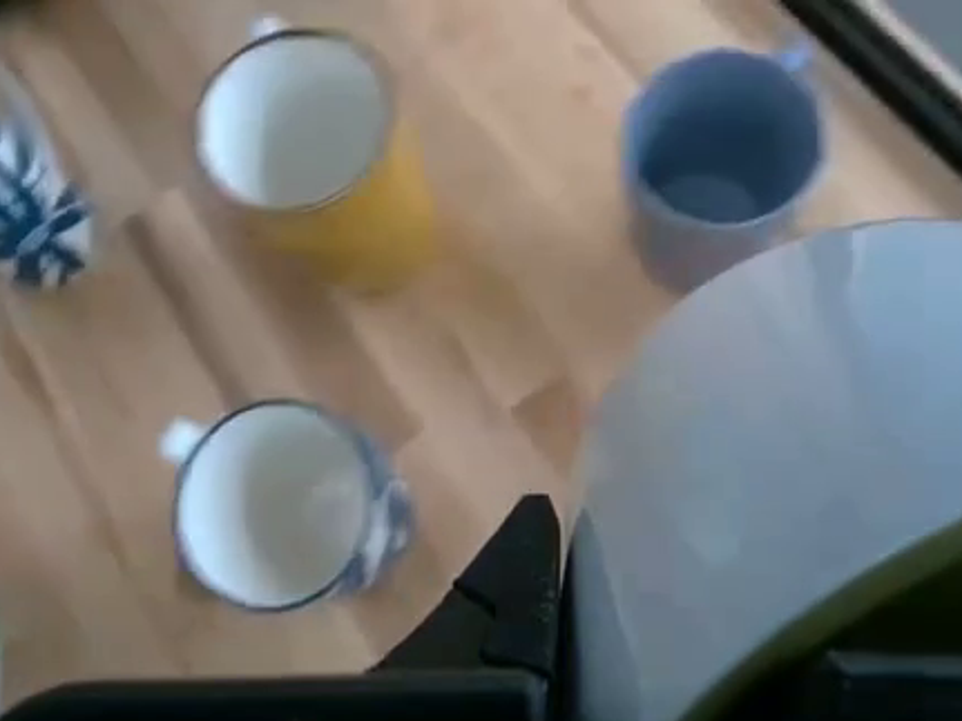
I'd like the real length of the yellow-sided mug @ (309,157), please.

5.3 in

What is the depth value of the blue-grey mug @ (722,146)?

14.1 in

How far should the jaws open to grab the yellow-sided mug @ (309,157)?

3.3 in

